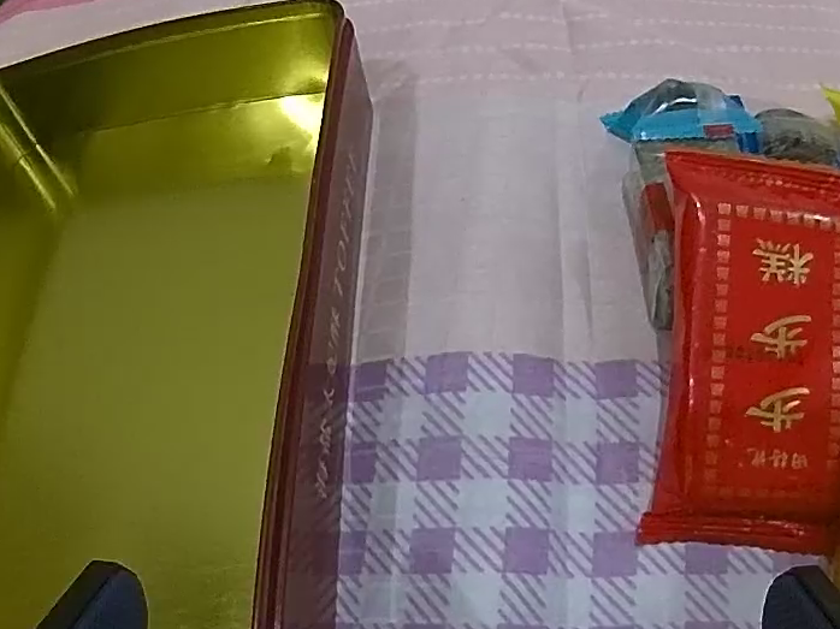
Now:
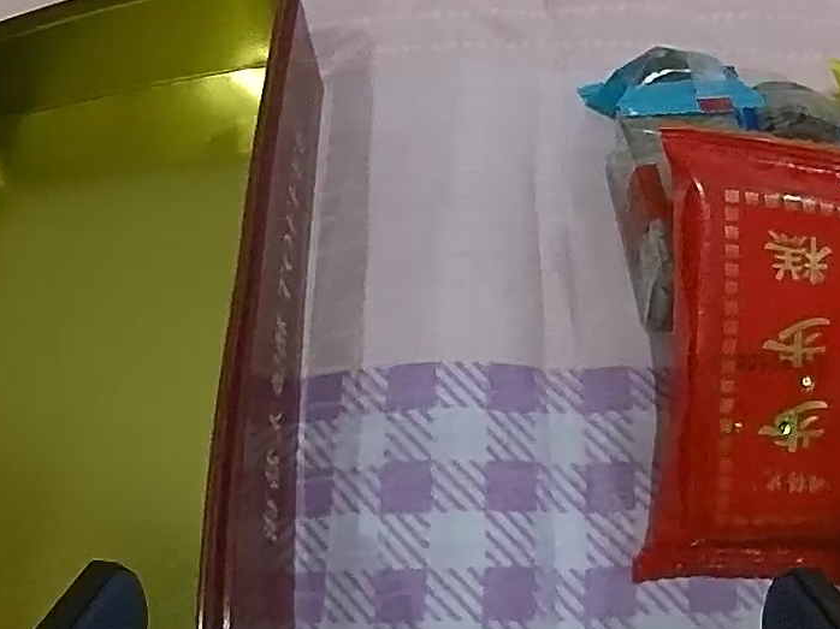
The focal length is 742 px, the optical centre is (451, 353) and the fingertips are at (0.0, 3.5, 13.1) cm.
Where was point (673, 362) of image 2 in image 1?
[674, 355]
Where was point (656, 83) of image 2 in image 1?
[667, 111]
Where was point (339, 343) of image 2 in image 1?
[384, 337]
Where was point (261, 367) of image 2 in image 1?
[317, 355]
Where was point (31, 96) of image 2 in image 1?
[103, 114]
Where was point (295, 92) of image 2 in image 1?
[349, 117]
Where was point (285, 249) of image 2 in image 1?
[340, 254]
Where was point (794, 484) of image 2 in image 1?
[777, 460]
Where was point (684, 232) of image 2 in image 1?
[683, 242]
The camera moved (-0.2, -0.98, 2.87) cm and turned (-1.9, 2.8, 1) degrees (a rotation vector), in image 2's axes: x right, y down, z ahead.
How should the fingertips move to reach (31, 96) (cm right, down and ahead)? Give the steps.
In image 1: (103, 114)
Lens distortion: too large to triangulate
Estimated depth ≈ 24.3 cm
Right of the camera ≈ -16.3 cm
Down from the camera ≈ -10.0 cm
Offset = (right, down, depth) - fingertips = (-16.3, -10.0, 24.3) - (0.0, 3.5, 13.1) = (-16.3, -13.5, 11.2) cm
If I closed now, would that point be between the fingertips? no
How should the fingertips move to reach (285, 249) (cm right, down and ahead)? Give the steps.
In image 1: (340, 254)
Lens distortion: small
With the camera's turn undone = (340, 254) rotated by (1.9, -2.8, -1) degrees = (300, 230)
Parallax in y = 230 - 249 = -19 px
Pixels from centre = 230 - 353 = -123 px
Depth = (focal length × move down - pixels from centre × move ahead) / parallax = (742 × (-0.98) - (-123) × 2.87) / (-19) = (-727.16 - (-353.01)) / (-19) = -374.15 / (-19) = 19.7 cm
Right of the camera = (x - centre x) × depth / focal length = (285 - 451) × 19.7 / 742 = -4.4 cm
Down from the camera = (y - centre y) × depth / focal length = (249 - 353) × 19.7 / 742 = -2.8 cm
Offset = (right, down, depth) - fingertips = (-4.4, -2.8, 19.7) - (0.0, 3.5, 13.1) = (-4.4, -6.3, 6.6) cm
If I closed now, would that point be between the fingertips? no
